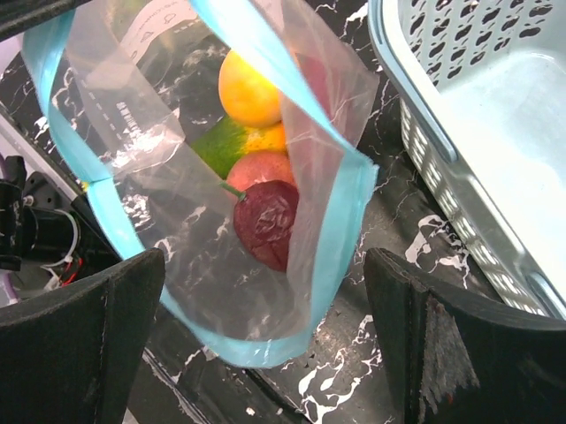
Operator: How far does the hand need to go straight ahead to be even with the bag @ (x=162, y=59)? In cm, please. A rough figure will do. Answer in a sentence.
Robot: In the pointing direction, the distance still to close between the jaws and the bag @ (x=162, y=59) is 32cm.
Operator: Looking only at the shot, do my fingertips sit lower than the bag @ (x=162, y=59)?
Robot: Yes.
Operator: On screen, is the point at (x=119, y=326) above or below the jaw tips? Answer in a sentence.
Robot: The point at (x=119, y=326) appears below the jaw tips in the image.
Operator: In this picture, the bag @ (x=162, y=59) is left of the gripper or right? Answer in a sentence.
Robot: For alignment with the bag @ (x=162, y=59), the direction of travel is left.
